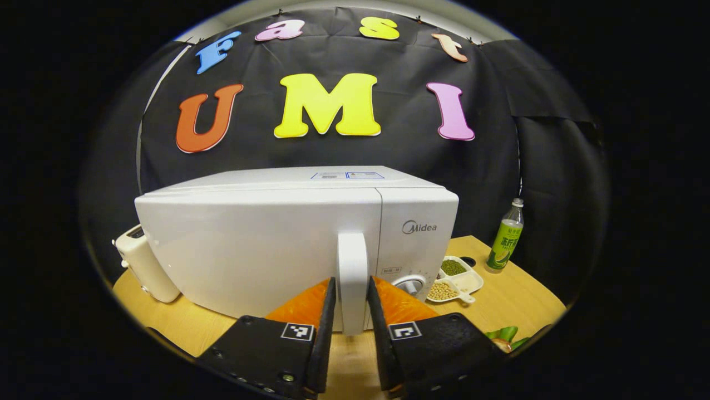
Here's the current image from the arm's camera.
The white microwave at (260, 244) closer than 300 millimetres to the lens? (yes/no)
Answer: Yes.
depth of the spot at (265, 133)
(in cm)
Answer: The spot at (265, 133) sits about 49.7 centimetres away.
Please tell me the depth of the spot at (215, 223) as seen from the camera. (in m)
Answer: 0.122 metres or so.
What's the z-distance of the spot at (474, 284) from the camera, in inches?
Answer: Looks like 10.5 inches.
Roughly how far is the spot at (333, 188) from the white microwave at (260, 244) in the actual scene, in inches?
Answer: My estimate is 3.3 inches.
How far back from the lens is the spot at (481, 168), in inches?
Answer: The spot at (481, 168) sits about 22.1 inches away.
